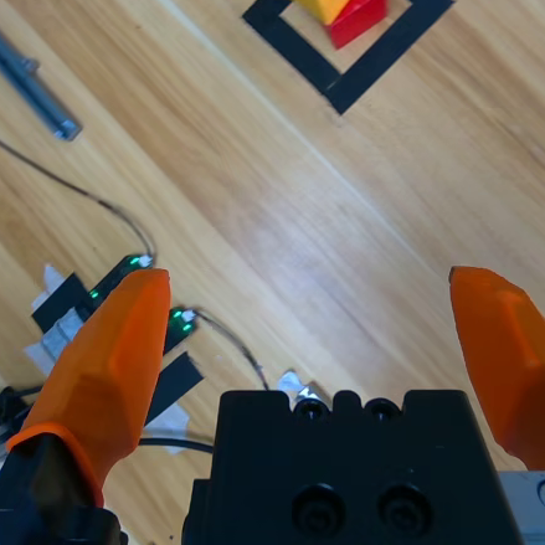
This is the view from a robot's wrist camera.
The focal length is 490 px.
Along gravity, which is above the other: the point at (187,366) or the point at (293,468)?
The point at (293,468).

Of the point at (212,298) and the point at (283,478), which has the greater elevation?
The point at (283,478).

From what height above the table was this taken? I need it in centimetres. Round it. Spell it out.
Thirty-four centimetres.

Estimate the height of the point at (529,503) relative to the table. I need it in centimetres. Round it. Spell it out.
Twenty-six centimetres.

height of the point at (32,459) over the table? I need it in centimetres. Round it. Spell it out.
Twenty-seven centimetres.

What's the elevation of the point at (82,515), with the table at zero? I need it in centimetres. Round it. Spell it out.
Twenty-seven centimetres.

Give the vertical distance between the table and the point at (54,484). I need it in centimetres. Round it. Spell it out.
Twenty-seven centimetres.

